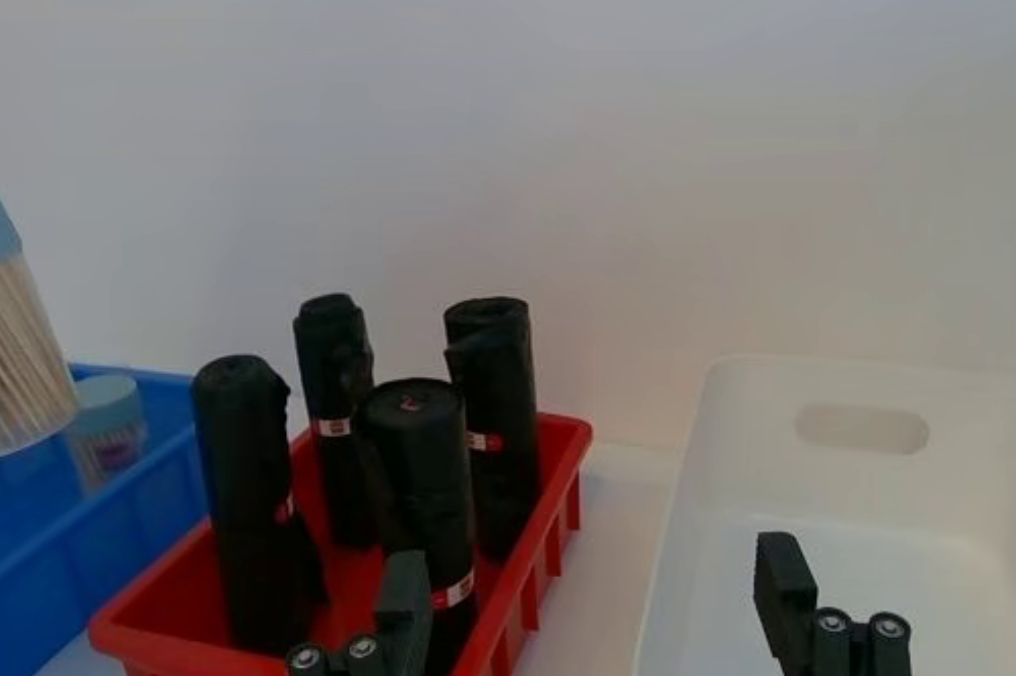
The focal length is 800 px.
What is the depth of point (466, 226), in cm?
59.2
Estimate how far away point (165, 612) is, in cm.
38.2
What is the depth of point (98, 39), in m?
0.617
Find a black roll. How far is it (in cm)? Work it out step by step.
Location: (273, 575)
Edges: (211, 514), (291, 500)
Apparent size = sqrt((291 - 211)^2 + (514 - 500)^2) = 81 px
Real size: about 3.7 cm
Depth = focal length * real size / apparent size = 800 * 3.7 / 81 = 36.5 cm
